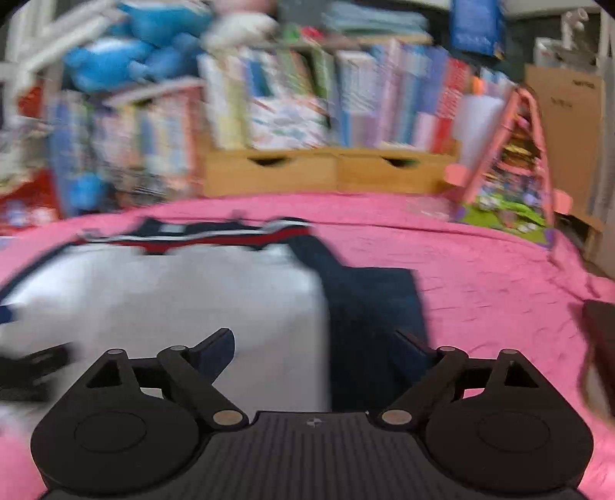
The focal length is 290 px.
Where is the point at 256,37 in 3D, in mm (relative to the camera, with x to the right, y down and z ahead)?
(-109, -437, 417)

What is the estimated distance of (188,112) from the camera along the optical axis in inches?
17.36

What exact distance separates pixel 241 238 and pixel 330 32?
47.7 cm

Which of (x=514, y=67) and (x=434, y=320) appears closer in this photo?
(x=434, y=320)

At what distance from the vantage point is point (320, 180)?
1.616 ft

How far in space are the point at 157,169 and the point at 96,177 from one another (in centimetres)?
13.4

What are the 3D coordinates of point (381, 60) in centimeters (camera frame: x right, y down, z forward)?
(12.5, -37.5, 41.6)

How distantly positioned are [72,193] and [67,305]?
41.0cm

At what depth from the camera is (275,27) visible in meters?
0.422

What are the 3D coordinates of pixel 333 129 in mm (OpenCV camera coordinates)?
(36, -246, 477)

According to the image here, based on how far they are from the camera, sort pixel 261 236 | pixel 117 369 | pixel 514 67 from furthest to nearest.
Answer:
pixel 514 67 → pixel 261 236 → pixel 117 369

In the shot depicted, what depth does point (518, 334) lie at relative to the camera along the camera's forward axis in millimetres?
204

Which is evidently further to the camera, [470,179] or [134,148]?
[134,148]

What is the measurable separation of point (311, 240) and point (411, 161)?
33.0 cm

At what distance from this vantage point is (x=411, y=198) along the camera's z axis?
0.480 metres

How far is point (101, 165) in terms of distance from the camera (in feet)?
1.462

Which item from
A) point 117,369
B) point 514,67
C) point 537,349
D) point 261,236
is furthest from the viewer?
point 514,67

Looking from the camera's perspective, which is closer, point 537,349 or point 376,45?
point 537,349

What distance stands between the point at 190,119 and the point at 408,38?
449 millimetres

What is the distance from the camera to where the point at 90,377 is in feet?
0.205

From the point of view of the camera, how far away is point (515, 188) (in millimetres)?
341

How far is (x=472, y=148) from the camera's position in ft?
1.433

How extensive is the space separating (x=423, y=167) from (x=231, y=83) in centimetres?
39.6
